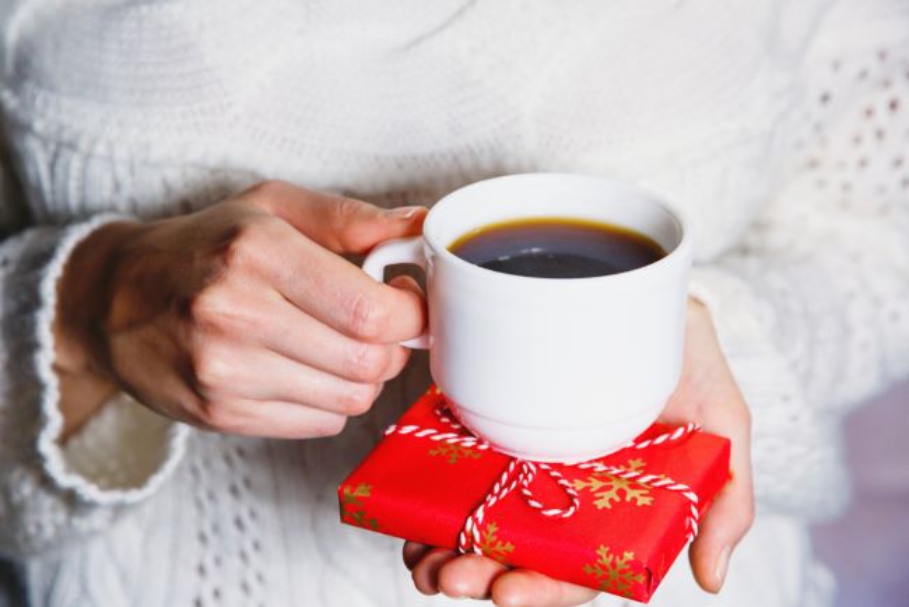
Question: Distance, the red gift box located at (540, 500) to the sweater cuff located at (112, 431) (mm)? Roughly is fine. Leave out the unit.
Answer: 204

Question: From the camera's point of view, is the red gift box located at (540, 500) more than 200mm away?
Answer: yes

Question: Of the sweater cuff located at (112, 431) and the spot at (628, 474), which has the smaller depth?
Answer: spot at (628, 474)

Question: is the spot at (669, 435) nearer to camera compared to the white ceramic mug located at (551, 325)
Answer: no

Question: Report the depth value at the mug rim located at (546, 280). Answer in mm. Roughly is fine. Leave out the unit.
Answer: 434

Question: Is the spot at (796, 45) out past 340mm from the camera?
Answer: yes

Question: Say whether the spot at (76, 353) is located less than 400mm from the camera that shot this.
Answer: no

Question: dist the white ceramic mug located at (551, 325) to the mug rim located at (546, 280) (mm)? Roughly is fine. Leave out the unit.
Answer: 14

